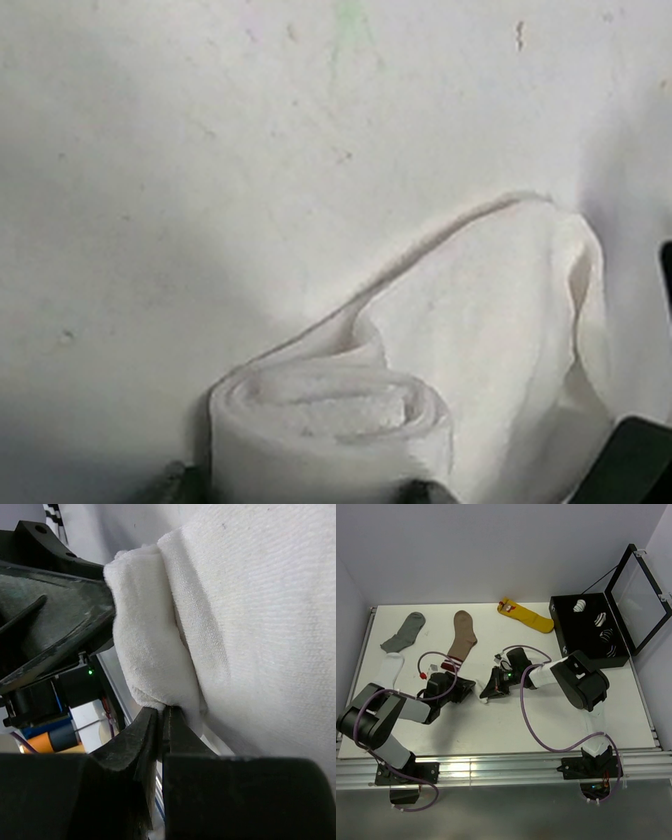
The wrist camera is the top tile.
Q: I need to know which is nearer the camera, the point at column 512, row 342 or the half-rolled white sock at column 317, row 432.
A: the half-rolled white sock at column 317, row 432
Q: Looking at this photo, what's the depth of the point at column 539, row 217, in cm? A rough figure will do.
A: 23 cm
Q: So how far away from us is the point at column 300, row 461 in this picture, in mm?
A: 132 mm
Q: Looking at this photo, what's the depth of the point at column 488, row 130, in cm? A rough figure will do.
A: 20 cm
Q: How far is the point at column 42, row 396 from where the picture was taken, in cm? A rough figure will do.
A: 12 cm
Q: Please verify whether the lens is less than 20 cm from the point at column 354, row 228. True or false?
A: true
